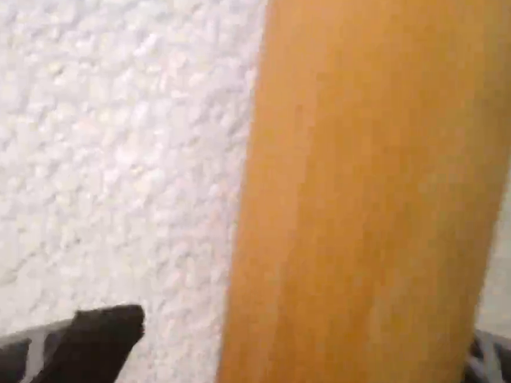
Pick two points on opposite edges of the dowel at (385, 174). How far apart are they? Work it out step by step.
Physical size ~ 2.8 cm
Endpoints: (247, 155), (504, 192)
Apparent size = sqrt((504 - 247)**2 + (192 - 155)**2) = 260 px
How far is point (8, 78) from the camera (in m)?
0.127
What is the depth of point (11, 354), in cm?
8.7
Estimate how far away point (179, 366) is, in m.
0.158
